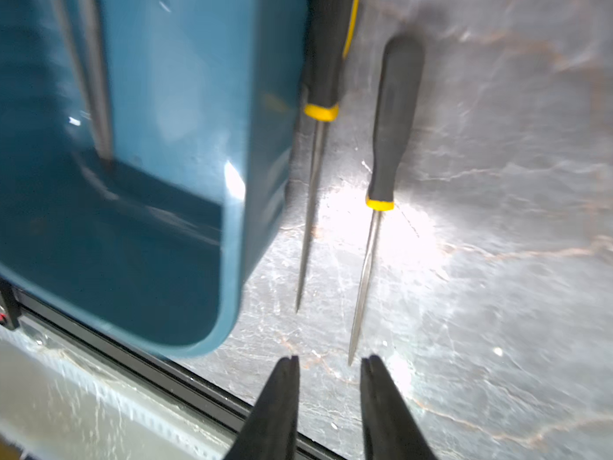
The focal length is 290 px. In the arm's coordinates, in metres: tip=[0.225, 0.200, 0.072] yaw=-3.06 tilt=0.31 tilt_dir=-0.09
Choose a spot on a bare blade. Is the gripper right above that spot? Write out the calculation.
Bare blade: pixel (362, 298)
Where the gripper would land: (369, 256)
Gap right in the picture: about -0.002 m
Gap up in the picture: about -0.027 m
Picture right, in the arm's axes = (cos(yaw), sin(yaw)) = (cos(-3.06), sin(-3.06)) = (-0.997, -0.082)
Picture up, in the arm's axes = (-sin(yaw), cos(yaw)) = (0.082, -0.997)
Move = gap right * picture right + gap up * picture up = -0.002 * (-0.997, -0.082) + (-0.027) * (0.082, -0.997) = (0.000, 0.027) m
Target = tip + move = (0.225, 0.200) + (0.000, 0.027) = (0.225, 0.227) m
Length of the move = sqrt(0.000^2 + 0.027^2) = 0.027 m
Lined up (within 0.02 m)? 0.027 >= 0.02, so no
